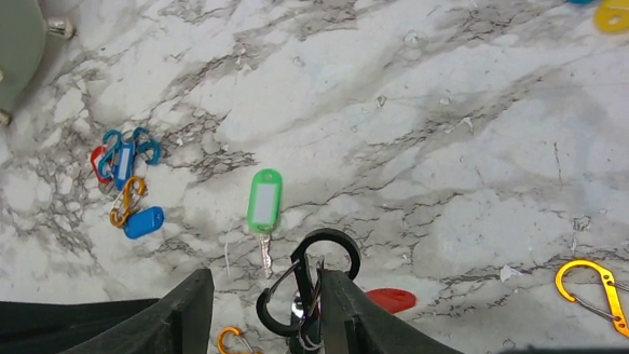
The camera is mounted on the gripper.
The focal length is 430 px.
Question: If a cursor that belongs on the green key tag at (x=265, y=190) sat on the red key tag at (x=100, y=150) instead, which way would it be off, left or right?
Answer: Left.

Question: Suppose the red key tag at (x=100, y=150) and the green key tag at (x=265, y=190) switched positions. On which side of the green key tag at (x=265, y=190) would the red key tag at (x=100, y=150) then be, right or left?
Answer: Right.

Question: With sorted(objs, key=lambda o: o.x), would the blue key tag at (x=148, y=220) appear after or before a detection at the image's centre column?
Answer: Before.

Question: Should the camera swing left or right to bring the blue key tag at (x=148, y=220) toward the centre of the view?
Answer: Left.

